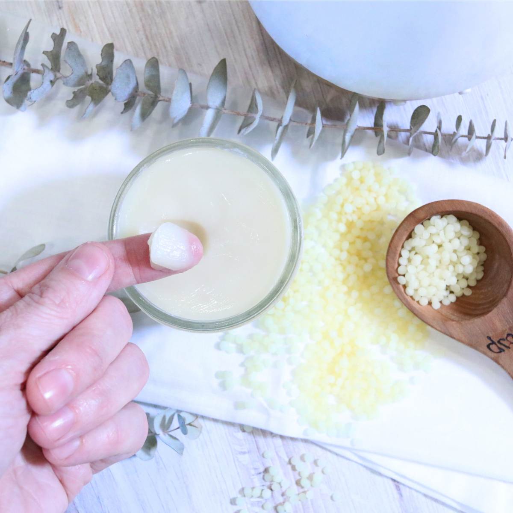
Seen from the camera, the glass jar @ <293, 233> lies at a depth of 31.3 centimeters.
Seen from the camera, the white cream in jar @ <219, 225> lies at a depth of 31.1 centimeters.
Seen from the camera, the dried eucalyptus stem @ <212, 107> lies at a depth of 33.5 centimeters.
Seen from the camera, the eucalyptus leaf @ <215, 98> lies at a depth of 33.4 centimeters.
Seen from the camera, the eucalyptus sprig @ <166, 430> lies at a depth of 34.9 centimeters.
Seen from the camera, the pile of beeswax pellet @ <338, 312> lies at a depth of 34.6 centimeters.
